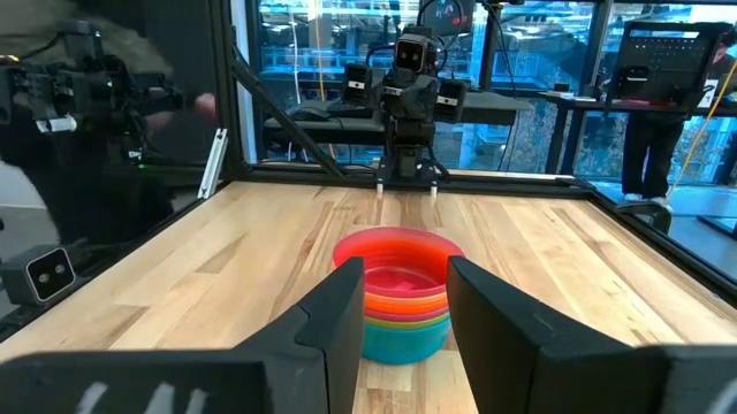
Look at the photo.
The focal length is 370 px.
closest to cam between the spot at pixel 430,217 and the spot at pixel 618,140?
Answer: The spot at pixel 430,217
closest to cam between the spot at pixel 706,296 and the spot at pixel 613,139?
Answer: The spot at pixel 706,296
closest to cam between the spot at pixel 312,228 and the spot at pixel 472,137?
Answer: The spot at pixel 312,228
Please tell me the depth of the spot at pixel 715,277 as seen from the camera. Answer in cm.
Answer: 45.5cm
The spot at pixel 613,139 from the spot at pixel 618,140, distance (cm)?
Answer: 5.1cm
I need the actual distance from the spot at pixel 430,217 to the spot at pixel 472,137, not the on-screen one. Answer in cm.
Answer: 275.6cm
